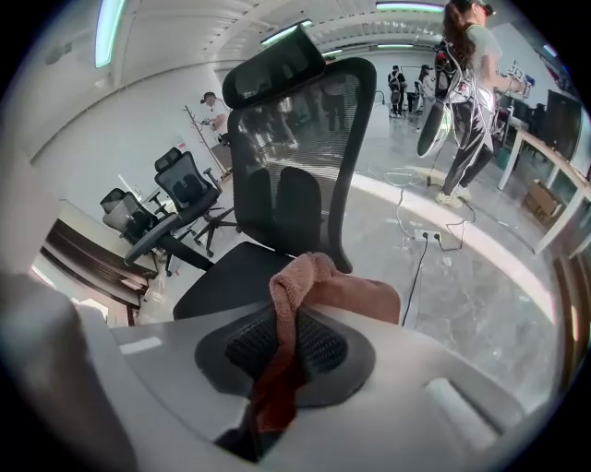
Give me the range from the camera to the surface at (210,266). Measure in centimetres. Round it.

Around 57 cm.

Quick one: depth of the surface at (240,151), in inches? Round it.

Around 18 in.

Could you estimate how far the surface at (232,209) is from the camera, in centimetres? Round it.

Around 163 cm.

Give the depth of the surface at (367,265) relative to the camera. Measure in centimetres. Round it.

Around 80 cm.

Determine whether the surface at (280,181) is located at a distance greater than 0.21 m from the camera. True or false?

True.

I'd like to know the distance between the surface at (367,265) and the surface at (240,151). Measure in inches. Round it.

Around 36 in.

